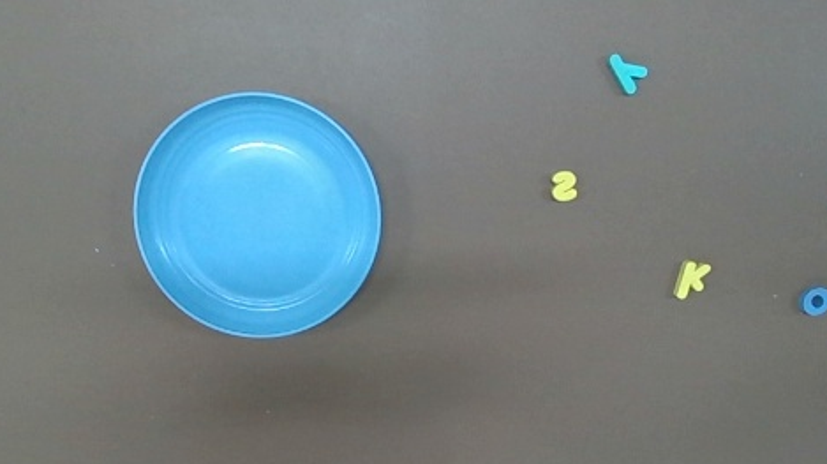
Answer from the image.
Input: How wide must the gripper open to fit around the blue plate located at (258, 202)? Roughly is fine.
Output: Somewhere near 0.20 m.
